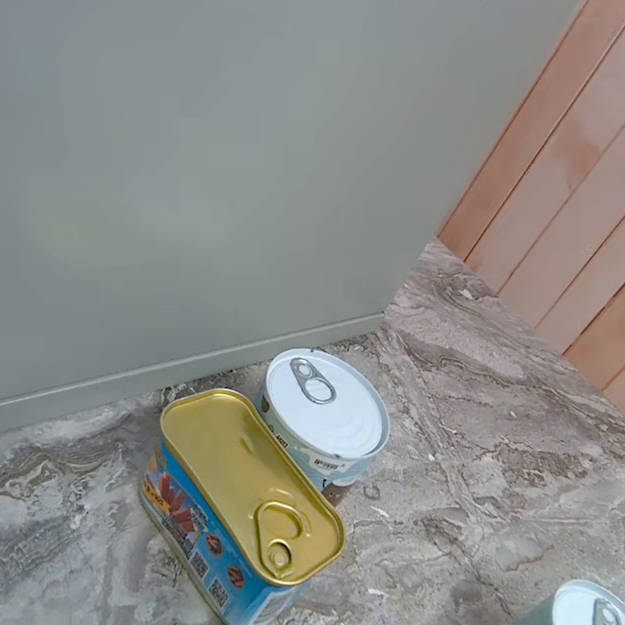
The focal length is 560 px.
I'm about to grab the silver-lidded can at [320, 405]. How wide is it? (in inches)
3.0 in.
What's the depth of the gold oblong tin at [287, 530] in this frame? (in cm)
25.5 cm.
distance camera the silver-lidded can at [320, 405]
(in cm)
30.6 cm.
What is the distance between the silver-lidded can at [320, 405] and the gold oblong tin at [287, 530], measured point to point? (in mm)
73 mm.
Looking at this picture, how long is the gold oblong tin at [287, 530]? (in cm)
10.1 cm.
